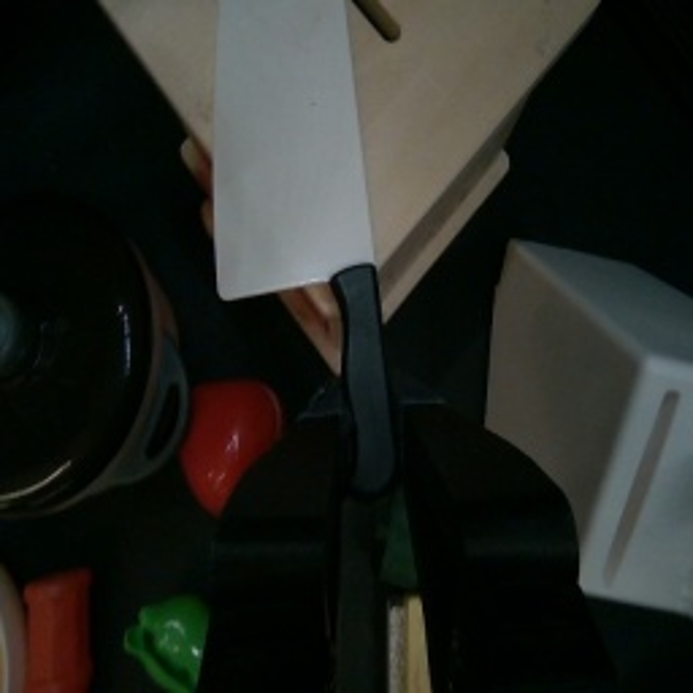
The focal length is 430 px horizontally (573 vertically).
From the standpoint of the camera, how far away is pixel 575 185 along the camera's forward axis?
278 millimetres

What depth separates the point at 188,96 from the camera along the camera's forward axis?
0.148 meters

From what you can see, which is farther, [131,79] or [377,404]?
[131,79]

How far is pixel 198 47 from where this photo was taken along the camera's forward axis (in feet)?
0.499

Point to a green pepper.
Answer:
(169, 640)

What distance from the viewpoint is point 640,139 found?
0.934ft

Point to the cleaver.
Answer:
[272,163]

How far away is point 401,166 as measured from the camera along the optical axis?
0.522 feet

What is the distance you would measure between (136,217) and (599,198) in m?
0.299

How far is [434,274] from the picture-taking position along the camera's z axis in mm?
266

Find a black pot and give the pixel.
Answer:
(71, 366)

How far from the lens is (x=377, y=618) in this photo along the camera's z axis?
228 millimetres

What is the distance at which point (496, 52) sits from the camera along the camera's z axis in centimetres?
16.8

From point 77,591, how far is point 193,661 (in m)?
0.066

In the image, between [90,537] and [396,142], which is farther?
[90,537]

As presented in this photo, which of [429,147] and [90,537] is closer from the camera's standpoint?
[429,147]

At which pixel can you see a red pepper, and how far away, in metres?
(228, 445), 0.198 metres

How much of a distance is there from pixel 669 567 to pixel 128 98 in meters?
0.345

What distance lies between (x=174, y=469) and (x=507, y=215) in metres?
0.235

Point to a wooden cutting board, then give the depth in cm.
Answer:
[434, 136], 16.2 cm

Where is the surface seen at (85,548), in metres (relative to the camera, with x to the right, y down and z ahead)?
(-0.146, 0.085, 0.233)

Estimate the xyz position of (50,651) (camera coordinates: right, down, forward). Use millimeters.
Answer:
(-142, 109, 200)
